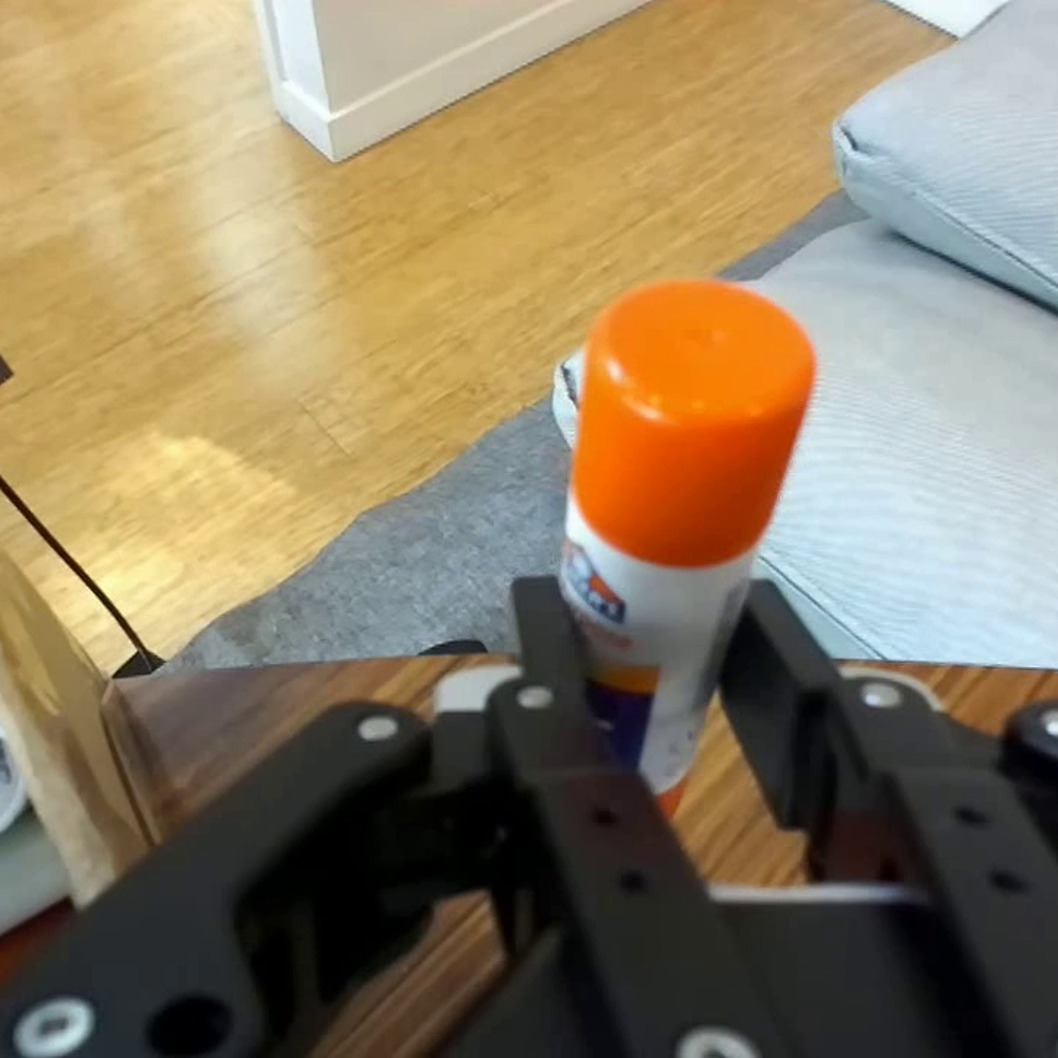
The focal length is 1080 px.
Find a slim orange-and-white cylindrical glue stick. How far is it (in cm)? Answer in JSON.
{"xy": [675, 520], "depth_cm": 13.2}
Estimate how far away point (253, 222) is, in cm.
184.2
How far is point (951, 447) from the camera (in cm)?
64.3
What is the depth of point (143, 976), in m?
0.084
